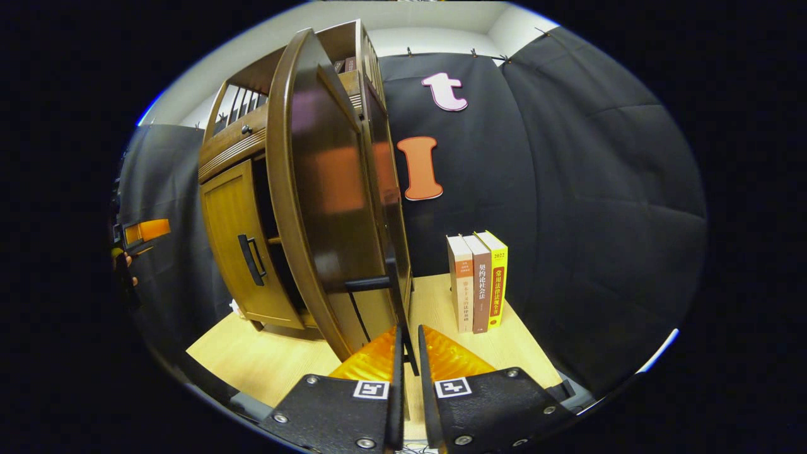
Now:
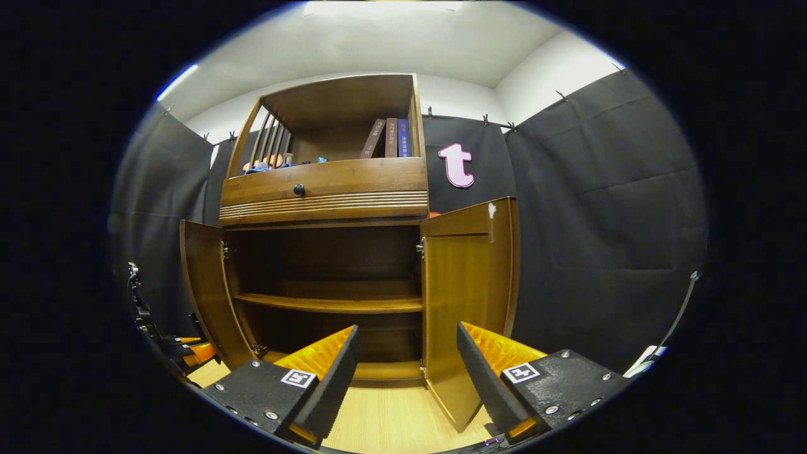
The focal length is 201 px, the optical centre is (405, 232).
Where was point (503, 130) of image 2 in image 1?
[496, 61]
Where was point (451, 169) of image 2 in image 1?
[438, 95]
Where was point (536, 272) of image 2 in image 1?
[556, 206]
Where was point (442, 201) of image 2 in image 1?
[434, 124]
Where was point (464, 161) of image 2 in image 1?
[453, 87]
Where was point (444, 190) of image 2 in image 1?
[434, 114]
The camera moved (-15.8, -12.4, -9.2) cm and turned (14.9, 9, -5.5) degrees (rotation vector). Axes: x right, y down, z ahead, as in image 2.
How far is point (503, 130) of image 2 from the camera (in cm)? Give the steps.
Match in image 1: (496, 61)
Lens distortion: too large to triangulate
Estimated depth ≈ 115.6 cm
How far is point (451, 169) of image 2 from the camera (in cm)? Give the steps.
Match in image 1: (438, 95)
Lens distortion: too large to triangulate
Estimated depth ≈ 101.6 cm
